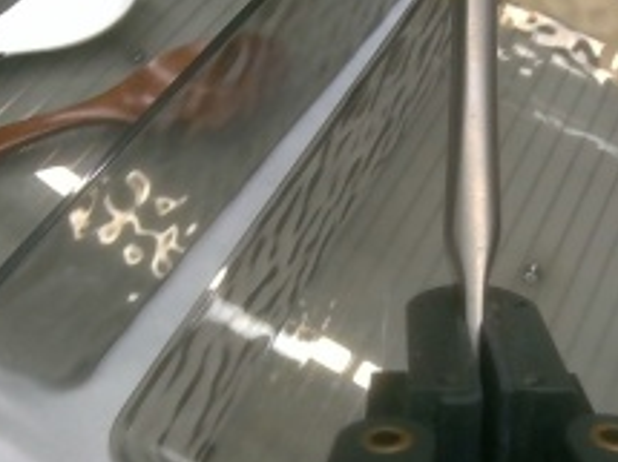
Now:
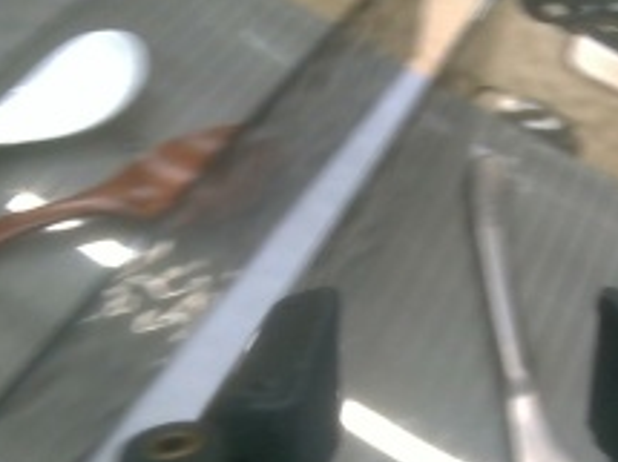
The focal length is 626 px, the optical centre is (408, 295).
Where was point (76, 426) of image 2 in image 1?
[80, 322]
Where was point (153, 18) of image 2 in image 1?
out of view
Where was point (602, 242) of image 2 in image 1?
[616, 157]
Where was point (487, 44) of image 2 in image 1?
out of view
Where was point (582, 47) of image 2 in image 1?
out of view
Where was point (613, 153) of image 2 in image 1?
out of view
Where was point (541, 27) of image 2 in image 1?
out of view
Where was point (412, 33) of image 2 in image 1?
out of view
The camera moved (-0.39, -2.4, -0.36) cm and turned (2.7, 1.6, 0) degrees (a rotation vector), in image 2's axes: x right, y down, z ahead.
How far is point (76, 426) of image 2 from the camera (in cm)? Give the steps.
In image 1: (80, 322)
Lens distortion: small
Corrected for the turn = (80, 322) rotated by (-2.7, -1.6, 0) degrees = (56, 352)
Shift in y = 352 - 426 = -74 px
Pixels from centre = 352 - 295 = 57 px
Depth = (focal length * move down - pixels from centre * move ahead) / shift = (626 * (-2.4) - 57 * (-0.36)) / (-74) = (-1502.4 - (-20.52)) / (-74) = -1481.88 / (-74) = 20.0 cm
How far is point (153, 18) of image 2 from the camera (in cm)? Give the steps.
In image 1: out of view, so can't triangulate
Depth by eye ≈ 29.8 cm
